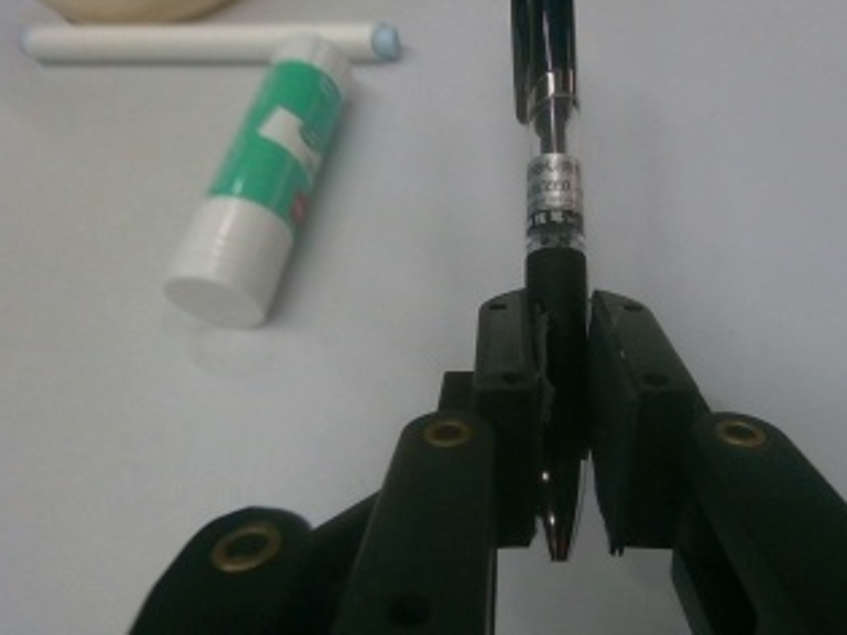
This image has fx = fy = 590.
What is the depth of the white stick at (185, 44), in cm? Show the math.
Physical span ~ 14.5 cm
Edges: (22, 44), (399, 44)
Apparent span = 399 - 22 = 377 px
Distance from the camera = focal length * physical span / apparent span = 590 * 14.5 / 377 = 22.7 cm
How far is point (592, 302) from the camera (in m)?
0.109
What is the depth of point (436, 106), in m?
0.202
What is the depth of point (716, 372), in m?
0.146
